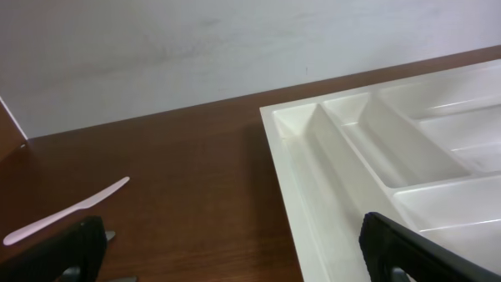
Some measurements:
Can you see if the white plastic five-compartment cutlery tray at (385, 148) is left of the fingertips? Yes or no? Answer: No
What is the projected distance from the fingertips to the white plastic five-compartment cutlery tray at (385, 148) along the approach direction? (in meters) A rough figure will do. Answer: 0.25 m
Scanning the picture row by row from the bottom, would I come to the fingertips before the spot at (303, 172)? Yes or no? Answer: Yes
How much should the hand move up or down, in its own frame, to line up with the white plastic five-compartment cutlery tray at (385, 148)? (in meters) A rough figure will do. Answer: Down by 0.11 m
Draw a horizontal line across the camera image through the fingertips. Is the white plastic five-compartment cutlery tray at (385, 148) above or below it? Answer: Above
